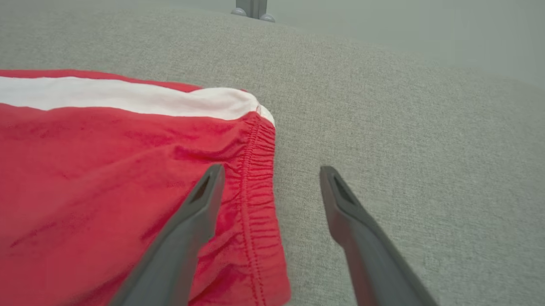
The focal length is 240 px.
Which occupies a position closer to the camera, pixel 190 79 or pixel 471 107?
pixel 190 79

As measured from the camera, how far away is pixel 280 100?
0.21m

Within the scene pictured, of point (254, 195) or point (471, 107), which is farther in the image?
point (471, 107)

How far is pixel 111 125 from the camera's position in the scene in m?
0.15

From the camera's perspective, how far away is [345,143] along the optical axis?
19.8 cm

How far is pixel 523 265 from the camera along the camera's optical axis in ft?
0.54

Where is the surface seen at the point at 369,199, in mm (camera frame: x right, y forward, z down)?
(69, 174, 33)

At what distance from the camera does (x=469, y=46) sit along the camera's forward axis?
56.6 cm

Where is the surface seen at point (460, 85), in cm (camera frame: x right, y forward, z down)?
(21.4, 27.7, -7.8)

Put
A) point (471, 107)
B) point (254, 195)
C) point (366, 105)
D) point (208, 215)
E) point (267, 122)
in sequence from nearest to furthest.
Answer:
point (208, 215)
point (254, 195)
point (267, 122)
point (366, 105)
point (471, 107)

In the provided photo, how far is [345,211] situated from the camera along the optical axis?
0.08 meters

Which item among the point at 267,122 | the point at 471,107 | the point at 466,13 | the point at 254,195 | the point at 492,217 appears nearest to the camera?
the point at 254,195

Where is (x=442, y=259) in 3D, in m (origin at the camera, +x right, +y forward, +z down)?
(0.110, 0.158, 0.069)

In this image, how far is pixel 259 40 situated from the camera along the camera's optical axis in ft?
0.90

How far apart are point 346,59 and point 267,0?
394 millimetres

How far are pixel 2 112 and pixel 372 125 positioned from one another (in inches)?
11.01

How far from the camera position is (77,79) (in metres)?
0.17

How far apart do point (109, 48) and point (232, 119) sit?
0.591 feet

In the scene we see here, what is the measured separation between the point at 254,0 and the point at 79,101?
1.732 feet

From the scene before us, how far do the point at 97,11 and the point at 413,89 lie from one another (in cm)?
37.3

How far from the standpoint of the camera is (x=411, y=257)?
15.5 cm

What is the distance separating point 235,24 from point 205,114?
7.57 inches
